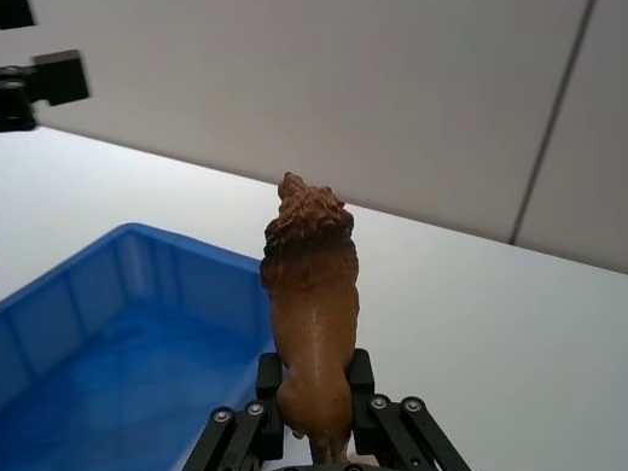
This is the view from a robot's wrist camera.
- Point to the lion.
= (313, 296)
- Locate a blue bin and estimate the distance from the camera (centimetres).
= (98, 307), 36.6 cm
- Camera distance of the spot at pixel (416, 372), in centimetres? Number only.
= 36.0
